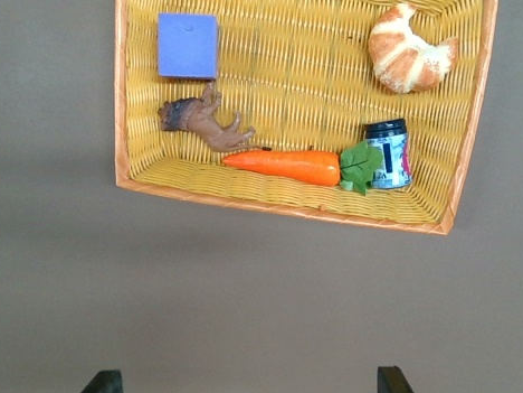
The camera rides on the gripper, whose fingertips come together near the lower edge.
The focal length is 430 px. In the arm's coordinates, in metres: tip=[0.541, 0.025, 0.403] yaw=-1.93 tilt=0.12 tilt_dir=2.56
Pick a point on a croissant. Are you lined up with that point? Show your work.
Croissant: pixel (408, 64)
Spot straight below the gripper: (276, 197)
Error right in the image ≈ 0.146 m
Error up in the image ≈ 0.148 m
Image right, in the arm's axes = (cos(yaw), sin(yaw)) = (cos(-1.93), sin(-1.93)) = (-0.352, -0.936)
Image up, in the arm's axes = (-sin(yaw), cos(yaw)) = (0.936, -0.352)
Move = error right × image right + error up × image up = 0.146 × (-0.352, -0.936) + 0.148 × (0.936, -0.352) = (0.087, -0.189) m
Goal = tip + move = (0.541, 0.025) + (0.087, -0.189) = (0.628, -0.164) m
Distance to move = √(0.087² + (-0.189)²) = 0.208 m
Lined up (within 0.02 m)? 0.208 ≥ 0.02, so no
